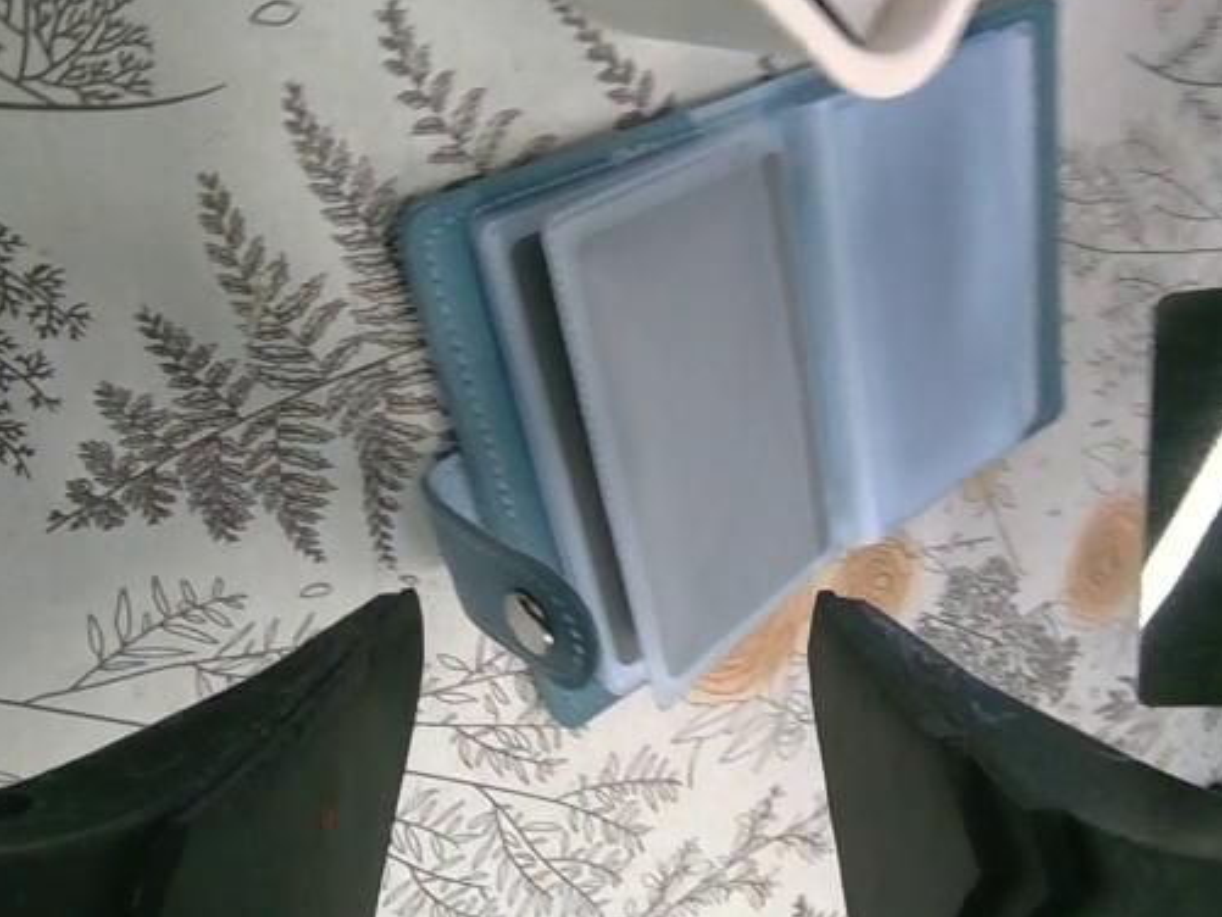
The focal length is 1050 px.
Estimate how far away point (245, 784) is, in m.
0.080
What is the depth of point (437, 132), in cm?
16.4
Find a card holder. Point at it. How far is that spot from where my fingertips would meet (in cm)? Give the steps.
Where the fingertips would meet: pixel (621, 621), depth ≈ 14.9 cm
Card holder: pixel (742, 313), depth ≈ 19.2 cm
Forward = object depth - fingertip depth = 19.2 - 14.9 = 4.3 cm
Right of the fingertips ≈ 2.2 cm
Down from the fingertips ≈ -5.1 cm
Straight-line distance = √(forward² + right² + down²) = √(4.3² + 2.2² + (-5.1)²) = 7.0 cm
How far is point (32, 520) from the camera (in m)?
0.146
